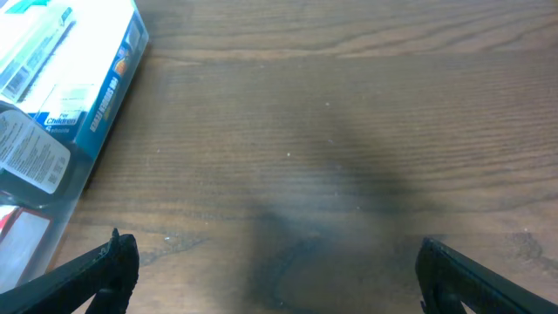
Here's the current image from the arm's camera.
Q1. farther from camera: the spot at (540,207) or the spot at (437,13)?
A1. the spot at (437,13)

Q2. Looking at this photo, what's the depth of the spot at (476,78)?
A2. 10.2 inches

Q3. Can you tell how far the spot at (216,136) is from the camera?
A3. 9.5 inches

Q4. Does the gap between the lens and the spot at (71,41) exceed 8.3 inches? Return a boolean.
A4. true

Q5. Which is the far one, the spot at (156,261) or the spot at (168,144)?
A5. the spot at (168,144)

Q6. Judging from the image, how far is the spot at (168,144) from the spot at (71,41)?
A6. 5.9 inches

